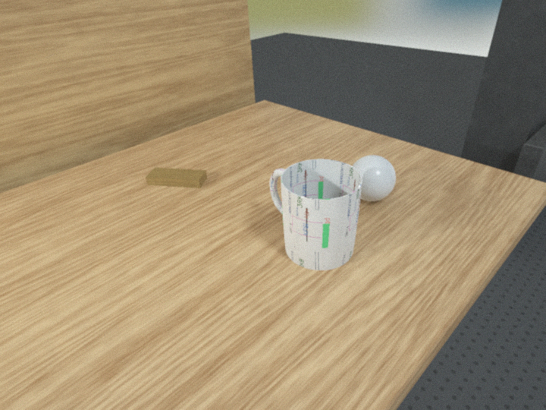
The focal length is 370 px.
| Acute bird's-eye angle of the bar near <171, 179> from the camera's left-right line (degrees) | 11° |
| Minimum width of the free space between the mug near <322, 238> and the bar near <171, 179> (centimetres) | 15.3 centimeters |
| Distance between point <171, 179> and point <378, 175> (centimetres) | 32.6 centimeters |
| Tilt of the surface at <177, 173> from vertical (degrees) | 90° |
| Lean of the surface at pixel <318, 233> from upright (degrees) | 1° |
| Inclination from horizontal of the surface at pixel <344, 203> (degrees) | 90° |
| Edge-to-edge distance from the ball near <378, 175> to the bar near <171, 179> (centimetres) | 23.6 centimeters |
